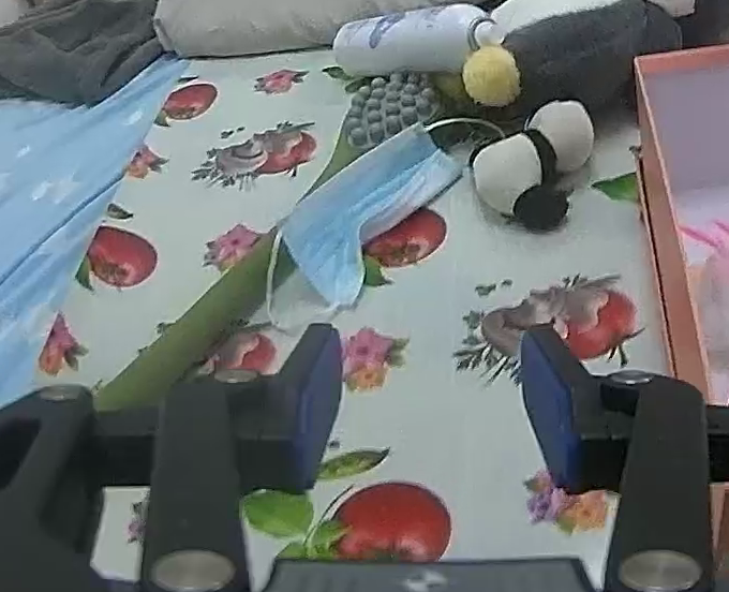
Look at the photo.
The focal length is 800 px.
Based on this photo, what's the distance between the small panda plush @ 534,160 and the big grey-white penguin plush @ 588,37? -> The vector from the small panda plush @ 534,160 to the big grey-white penguin plush @ 588,37 has a length of 116 mm.
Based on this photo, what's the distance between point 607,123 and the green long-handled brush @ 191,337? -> The vector from point 607,123 to the green long-handled brush @ 191,337 has a length of 390 mm.
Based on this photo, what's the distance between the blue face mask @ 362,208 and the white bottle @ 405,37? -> The vector from the blue face mask @ 362,208 to the white bottle @ 405,37 has a length of 174 mm.
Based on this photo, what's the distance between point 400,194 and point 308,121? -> The vector from point 400,194 to point 308,121 has a length of 191 mm.
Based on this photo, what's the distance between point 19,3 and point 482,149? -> The vector from point 19,3 to point 482,149 has a length of 1825 mm.
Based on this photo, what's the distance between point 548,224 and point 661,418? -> The vector from point 548,224 to point 661,418 has a length of 518 mm.
